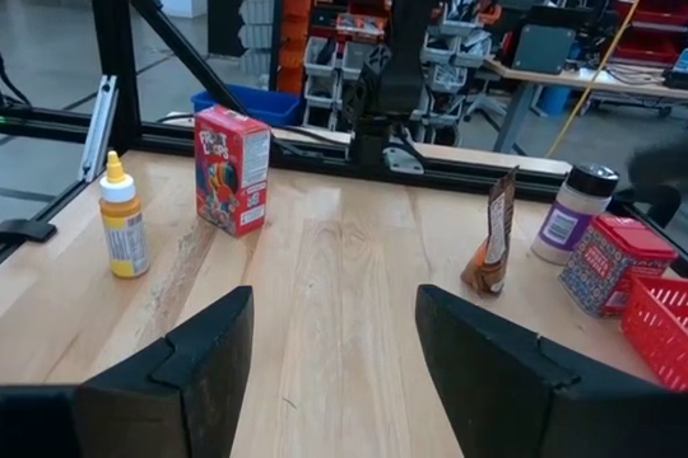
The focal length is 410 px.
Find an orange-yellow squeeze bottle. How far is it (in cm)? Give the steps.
Pixel: (120, 204)
Edges: (103, 217), (140, 211)
Apparent span = sqrt((140 - 103)**2 + (217 - 211)**2) = 37 px
Real span ~ 3.1 cm
Depth = focal length * real span / apparent span = 410 * 3.1 / 37 = 34.4 cm
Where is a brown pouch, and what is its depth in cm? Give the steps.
Pixel: (486, 271)
Edges: (479, 291), (505, 176)
Apparent span = sqrt((505 - 479)**2 + (291 - 176)**2) = 118 px
Real span ~ 11.7 cm
Depth = focal length * real span / apparent span = 410 * 11.7 / 118 = 40.7 cm
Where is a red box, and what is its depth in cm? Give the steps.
Pixel: (233, 135)
Edges: (233, 112), (233, 234)
Apparent span = 234 - 112 = 122 px
Real span ~ 12.9 cm
Depth = focal length * real span / apparent span = 410 * 12.9 / 122 = 43.4 cm
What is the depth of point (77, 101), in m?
2.820
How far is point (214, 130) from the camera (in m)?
0.416
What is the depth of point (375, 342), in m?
0.350
